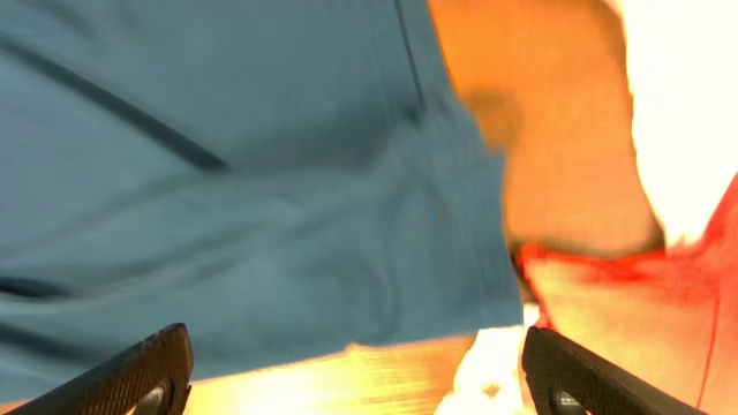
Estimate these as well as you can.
Q1. Moving forward 7 centimetres along where it's aimed, does the hand stay short of the red cloth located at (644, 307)? Yes or no?
A1. yes

Q2. Is the red cloth sitting left or right of the fingertips?
A2. I'm going with right.

